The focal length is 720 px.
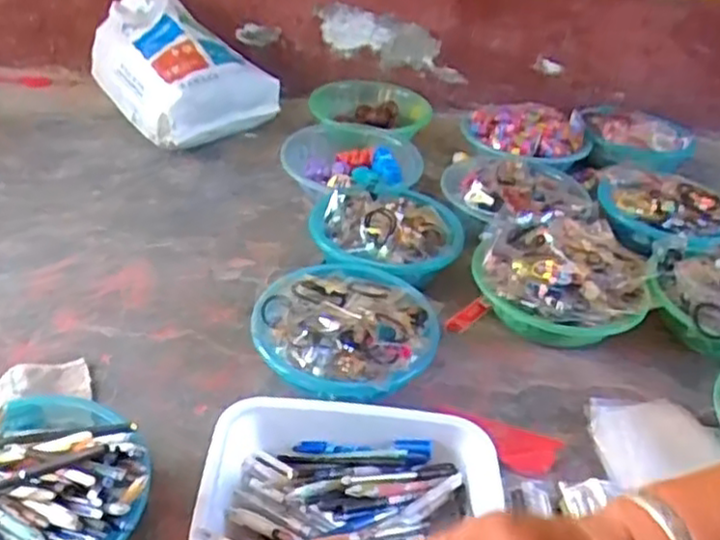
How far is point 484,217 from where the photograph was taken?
1.152 metres

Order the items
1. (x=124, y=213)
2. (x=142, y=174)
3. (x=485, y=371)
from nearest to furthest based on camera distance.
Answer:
(x=485, y=371), (x=124, y=213), (x=142, y=174)

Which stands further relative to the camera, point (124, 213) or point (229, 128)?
point (229, 128)

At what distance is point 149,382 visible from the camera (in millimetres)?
887

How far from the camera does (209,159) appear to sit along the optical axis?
1.420 meters

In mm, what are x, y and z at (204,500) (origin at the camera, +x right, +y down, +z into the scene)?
(-147, 217, 674)

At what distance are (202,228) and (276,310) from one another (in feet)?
1.103

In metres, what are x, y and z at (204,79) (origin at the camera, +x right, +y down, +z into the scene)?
(-0.302, -0.369, 1.381)

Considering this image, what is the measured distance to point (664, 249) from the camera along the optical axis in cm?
109.8

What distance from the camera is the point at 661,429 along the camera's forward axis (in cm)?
86.0

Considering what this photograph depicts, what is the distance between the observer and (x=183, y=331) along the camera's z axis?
3.186 feet

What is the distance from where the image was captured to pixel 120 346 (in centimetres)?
92.6

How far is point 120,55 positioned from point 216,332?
2.516 ft

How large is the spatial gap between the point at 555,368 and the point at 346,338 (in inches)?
12.23

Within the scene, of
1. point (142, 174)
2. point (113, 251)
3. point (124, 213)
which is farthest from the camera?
point (142, 174)

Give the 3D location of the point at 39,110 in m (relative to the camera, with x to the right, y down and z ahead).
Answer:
(-0.698, -0.347, 1.541)

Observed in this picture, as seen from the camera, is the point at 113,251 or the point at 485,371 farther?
the point at 113,251

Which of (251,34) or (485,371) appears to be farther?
(251,34)

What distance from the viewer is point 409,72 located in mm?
1564

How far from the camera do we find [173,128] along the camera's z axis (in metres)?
1.324

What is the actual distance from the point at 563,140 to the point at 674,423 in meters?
0.646

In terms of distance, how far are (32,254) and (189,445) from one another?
1.569 ft

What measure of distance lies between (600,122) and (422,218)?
0.533 m
